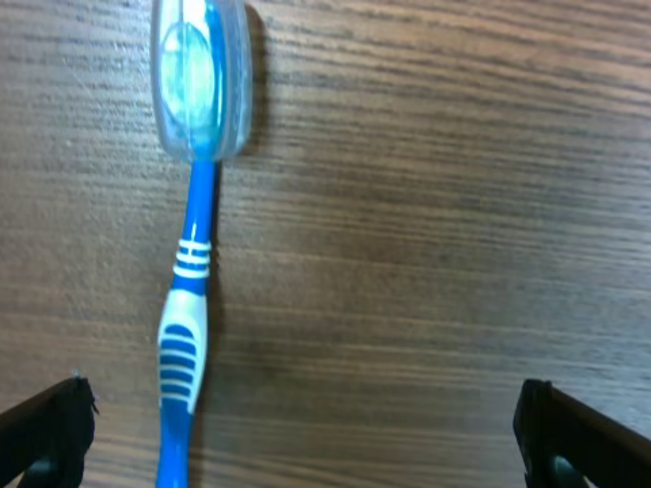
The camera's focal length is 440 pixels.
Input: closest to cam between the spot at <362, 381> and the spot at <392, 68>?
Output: The spot at <392, 68>.
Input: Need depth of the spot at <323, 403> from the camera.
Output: About 136 millimetres.
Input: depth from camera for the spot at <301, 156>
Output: About 115 millimetres.
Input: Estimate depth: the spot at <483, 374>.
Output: About 133 millimetres.
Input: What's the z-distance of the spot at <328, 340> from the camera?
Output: About 130 millimetres.
